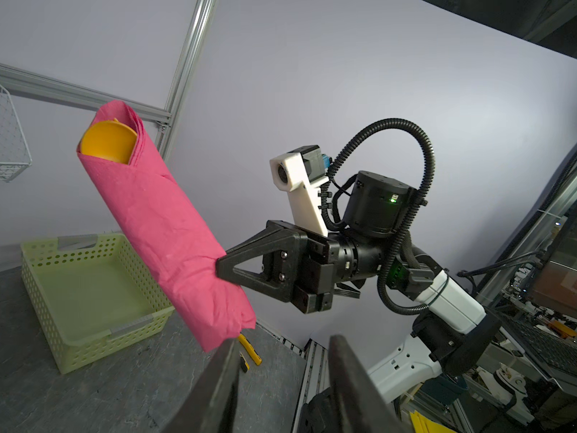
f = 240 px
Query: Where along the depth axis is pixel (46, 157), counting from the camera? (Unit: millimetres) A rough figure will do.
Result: around 520 mm
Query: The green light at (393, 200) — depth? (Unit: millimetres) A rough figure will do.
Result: around 262 mm
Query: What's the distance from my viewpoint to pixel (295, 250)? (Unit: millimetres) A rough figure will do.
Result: around 234 mm
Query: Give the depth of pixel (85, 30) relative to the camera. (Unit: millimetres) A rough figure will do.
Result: around 480 mm
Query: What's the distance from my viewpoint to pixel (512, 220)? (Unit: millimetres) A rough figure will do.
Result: around 624 mm
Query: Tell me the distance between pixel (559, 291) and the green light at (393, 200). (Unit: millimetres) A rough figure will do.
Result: around 553 mm
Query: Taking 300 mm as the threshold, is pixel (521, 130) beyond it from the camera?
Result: yes
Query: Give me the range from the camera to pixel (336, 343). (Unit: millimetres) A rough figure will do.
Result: around 88 mm
